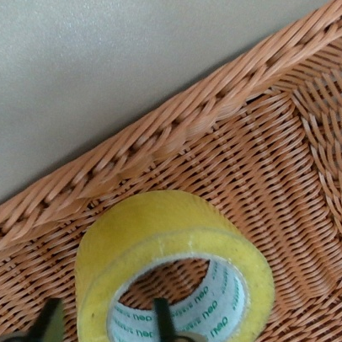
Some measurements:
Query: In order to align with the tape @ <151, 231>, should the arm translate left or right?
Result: right
